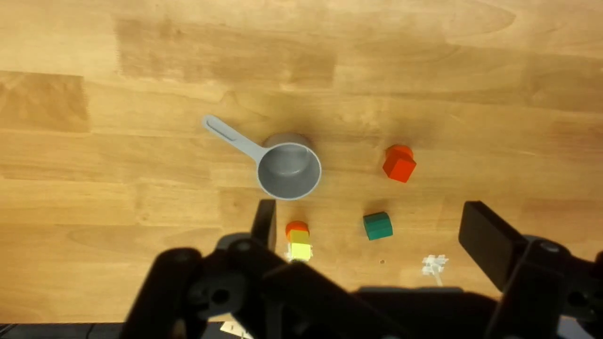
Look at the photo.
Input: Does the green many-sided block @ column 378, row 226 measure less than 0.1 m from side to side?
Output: yes
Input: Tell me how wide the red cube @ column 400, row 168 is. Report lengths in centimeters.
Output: About 4.5 cm across.
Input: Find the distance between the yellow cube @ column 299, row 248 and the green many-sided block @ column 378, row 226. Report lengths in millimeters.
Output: They're about 130 mm apart.
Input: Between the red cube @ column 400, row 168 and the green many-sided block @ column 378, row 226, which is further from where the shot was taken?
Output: Looks like the green many-sided block.
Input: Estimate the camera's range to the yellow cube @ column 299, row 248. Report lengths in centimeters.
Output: It's about 52.0 cm away.
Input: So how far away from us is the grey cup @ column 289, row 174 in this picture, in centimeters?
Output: It's roughly 51.9 cm from the lens.
